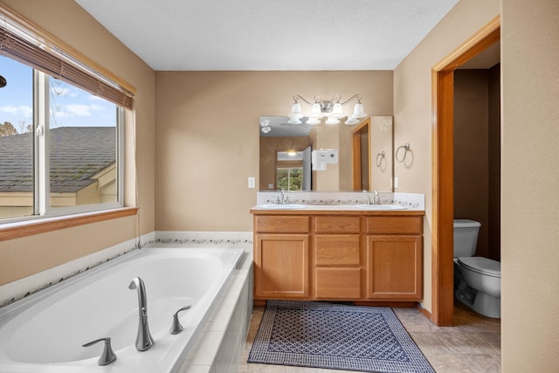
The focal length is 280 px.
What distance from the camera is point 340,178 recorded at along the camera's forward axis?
2938 millimetres

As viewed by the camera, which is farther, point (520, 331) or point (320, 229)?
point (320, 229)

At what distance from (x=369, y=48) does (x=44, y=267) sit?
289cm

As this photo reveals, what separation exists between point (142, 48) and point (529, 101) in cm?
279

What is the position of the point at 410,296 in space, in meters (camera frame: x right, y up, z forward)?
(1.11, -0.94, 2.35)

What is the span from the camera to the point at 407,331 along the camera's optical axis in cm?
206

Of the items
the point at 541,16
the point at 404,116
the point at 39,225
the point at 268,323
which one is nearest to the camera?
the point at 541,16

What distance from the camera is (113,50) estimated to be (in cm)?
227

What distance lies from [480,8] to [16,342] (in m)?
2.91

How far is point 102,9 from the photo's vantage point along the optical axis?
6.30ft

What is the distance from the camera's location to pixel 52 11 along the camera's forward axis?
1667 millimetres

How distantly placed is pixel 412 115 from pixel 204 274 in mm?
2293

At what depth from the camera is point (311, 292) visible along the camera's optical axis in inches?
93.4

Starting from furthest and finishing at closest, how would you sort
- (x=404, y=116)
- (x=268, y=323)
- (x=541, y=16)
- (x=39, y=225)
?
(x=404, y=116)
(x=268, y=323)
(x=39, y=225)
(x=541, y=16)

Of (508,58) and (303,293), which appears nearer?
(508,58)

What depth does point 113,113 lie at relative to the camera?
2.48 meters

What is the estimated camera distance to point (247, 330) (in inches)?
80.2

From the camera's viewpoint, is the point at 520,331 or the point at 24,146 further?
the point at 24,146

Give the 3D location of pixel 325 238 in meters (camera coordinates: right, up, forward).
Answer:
(0.40, -0.45, 2.38)

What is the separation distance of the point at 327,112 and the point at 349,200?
96cm

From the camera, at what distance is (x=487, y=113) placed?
293cm

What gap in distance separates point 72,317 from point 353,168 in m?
2.56

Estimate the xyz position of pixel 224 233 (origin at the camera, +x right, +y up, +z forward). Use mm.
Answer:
(-597, -508, 2967)
